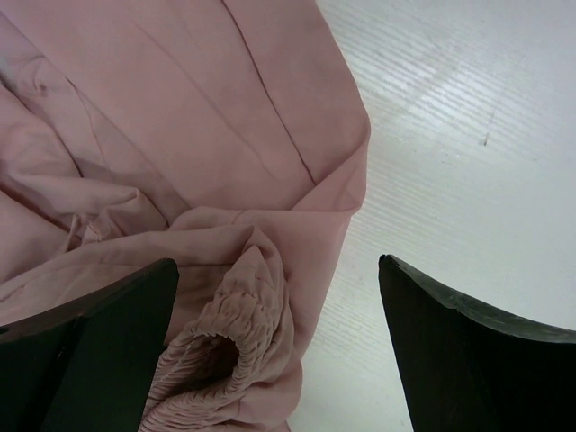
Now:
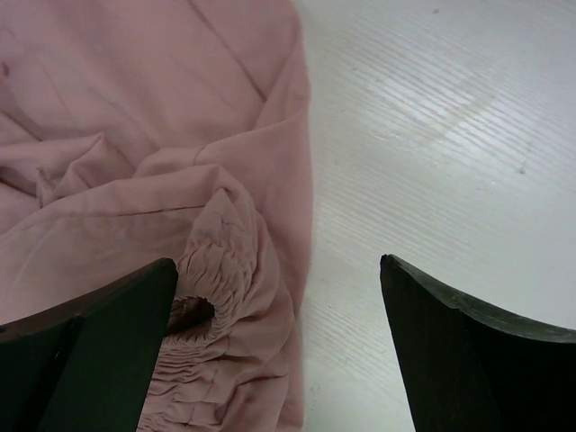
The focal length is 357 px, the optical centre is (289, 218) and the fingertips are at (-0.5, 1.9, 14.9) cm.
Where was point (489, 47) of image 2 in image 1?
[448, 17]
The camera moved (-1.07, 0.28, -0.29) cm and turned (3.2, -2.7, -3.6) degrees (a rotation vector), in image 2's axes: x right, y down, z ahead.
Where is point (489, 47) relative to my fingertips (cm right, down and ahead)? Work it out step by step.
Match in image 1: (448, 17)
Lens distortion: small
Corrected for the turn = (448, 17) rotated by (-3.2, 2.7, 3.6) degrees = (475, 49)
Parallax in x = 475 - 489 = -14 px
Pixels from centre = 475 - 289 = 186 px
Depth = (focal length * move right - pixels from centre * move ahead) / parallax = (357 * (-1.07) - 186 * (-0.29)) / (-14) = (-381.99 - (-53.94)) / (-14) = -328.05 / (-14) = 23.4 cm
Right of the camera: about 13.3 cm
Down from the camera: about -11.4 cm
From the fingertips = (right, down, depth) - fingertips = (13.3, -11.4, 23.4) - (-0.5, 1.9, 14.9) = (13.8, -13.3, 8.5) cm
Between the fingers? no
